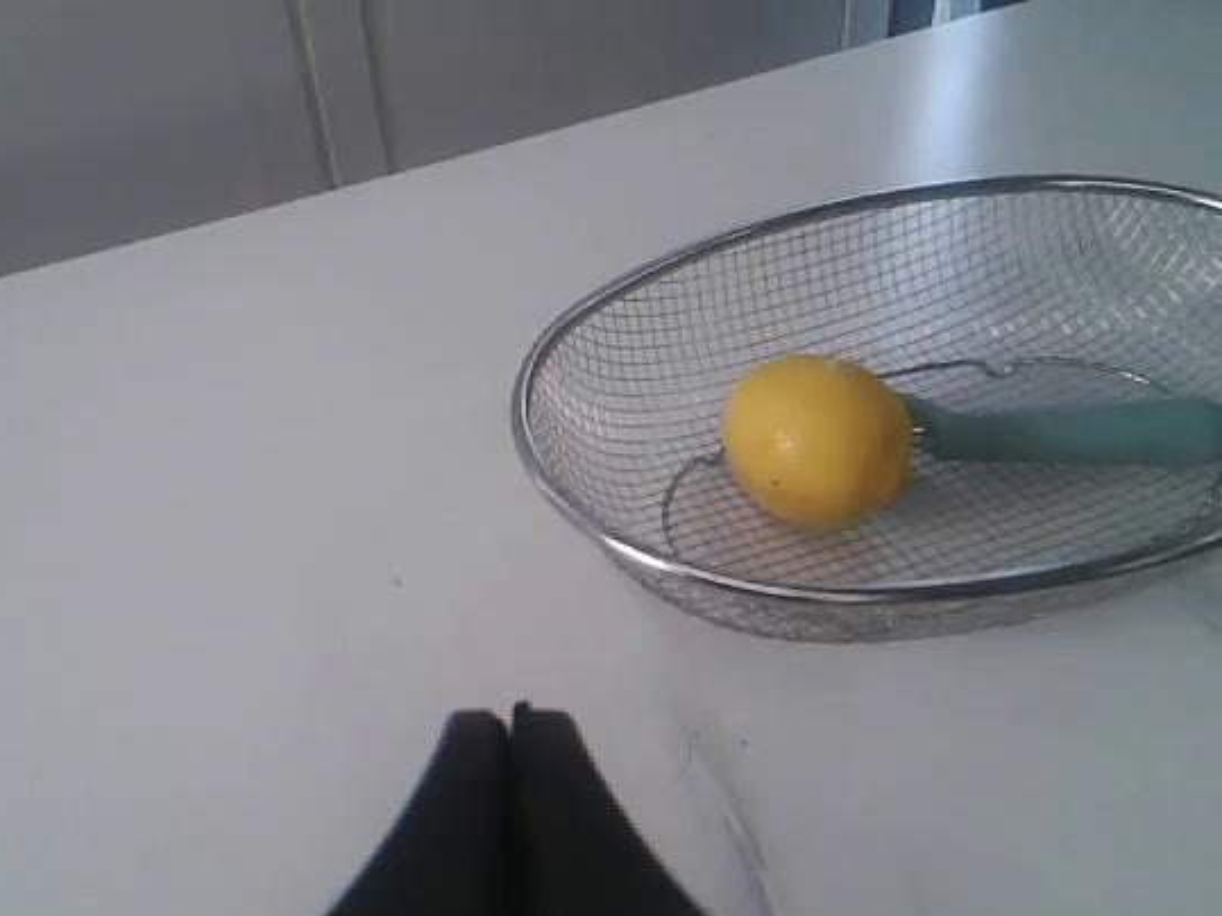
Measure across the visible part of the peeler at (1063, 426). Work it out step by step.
Real size ≈ 2.1 cm
Edge pixels: (1063, 403), (1063, 462)
Size in pixels = 462 - 403 = 59 px
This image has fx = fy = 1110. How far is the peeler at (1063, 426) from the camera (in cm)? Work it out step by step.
Distance = focal length × real size / size in pixels = 1110 × 2.1 / 59 = 39.5 cm
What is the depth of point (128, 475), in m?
0.467
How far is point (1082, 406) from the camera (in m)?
0.401
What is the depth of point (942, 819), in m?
0.306
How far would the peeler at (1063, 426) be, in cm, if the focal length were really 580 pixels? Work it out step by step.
Distance = focal length × real size / size in pixels = 580 × 2.1 / 59 = 20.6 cm
